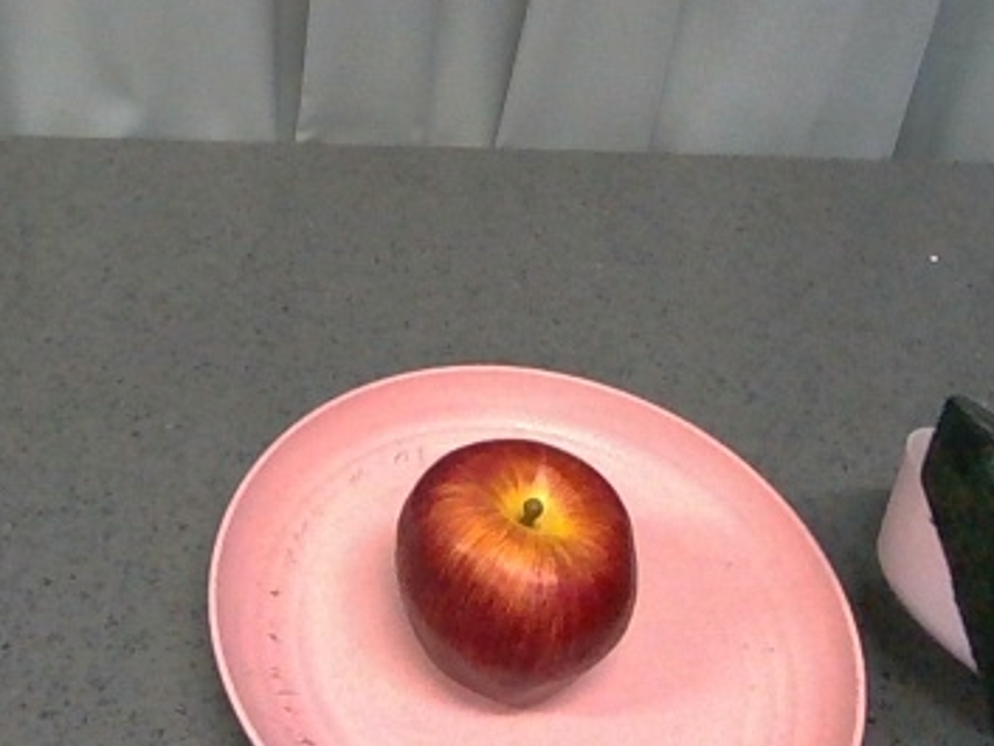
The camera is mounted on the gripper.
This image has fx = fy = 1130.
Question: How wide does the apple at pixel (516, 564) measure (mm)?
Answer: 77

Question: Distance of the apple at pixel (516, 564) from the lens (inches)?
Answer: 13.8

